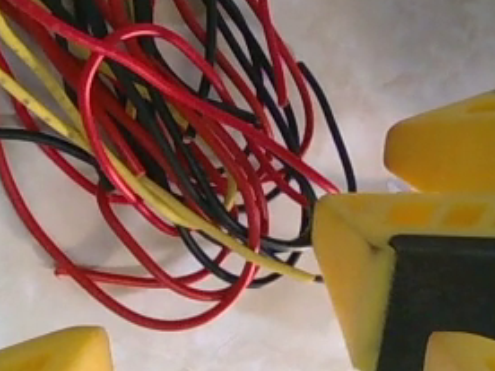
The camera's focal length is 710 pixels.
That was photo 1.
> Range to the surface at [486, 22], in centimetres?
~35.4 centimetres
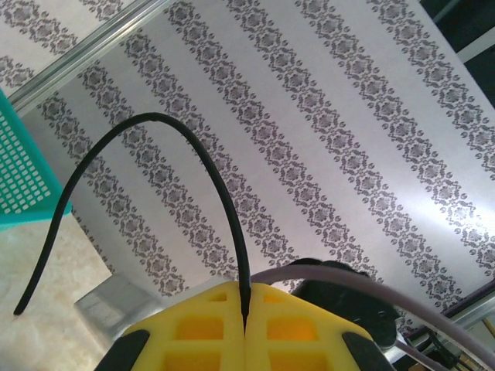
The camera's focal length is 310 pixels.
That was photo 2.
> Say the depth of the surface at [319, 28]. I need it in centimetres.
~71.4 centimetres
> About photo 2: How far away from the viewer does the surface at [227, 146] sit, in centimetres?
~73.8 centimetres
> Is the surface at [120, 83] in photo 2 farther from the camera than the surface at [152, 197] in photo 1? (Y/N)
Y
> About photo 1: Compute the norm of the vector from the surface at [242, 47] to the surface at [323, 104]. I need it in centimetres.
~3.8 centimetres
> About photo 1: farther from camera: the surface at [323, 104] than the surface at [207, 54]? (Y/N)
Y
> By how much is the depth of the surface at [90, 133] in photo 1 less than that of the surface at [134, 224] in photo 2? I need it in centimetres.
57.1 centimetres
